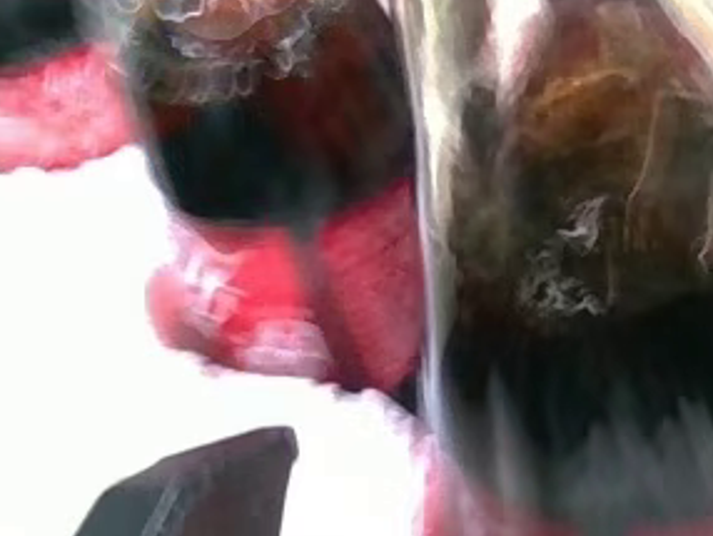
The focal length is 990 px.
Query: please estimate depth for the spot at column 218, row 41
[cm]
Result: 14.3 cm
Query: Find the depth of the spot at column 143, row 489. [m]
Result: 0.081 m
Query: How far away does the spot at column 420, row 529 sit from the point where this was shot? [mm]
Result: 114 mm
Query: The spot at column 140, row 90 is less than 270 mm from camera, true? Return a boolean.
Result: true
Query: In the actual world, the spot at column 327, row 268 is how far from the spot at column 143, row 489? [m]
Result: 0.073 m
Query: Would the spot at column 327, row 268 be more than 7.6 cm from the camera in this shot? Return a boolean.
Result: true
